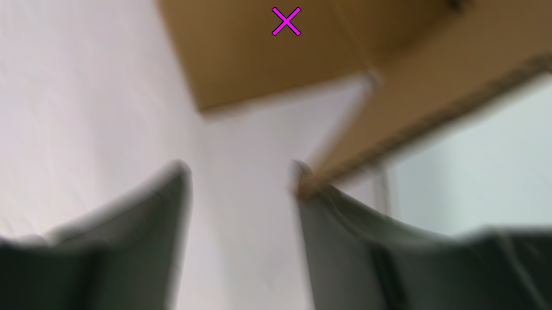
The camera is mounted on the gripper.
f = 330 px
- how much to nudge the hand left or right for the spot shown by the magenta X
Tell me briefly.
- Maybe 2.2 centimetres to the right.
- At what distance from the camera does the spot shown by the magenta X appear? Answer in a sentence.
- The spot shown by the magenta X sits about 16.2 centimetres away.
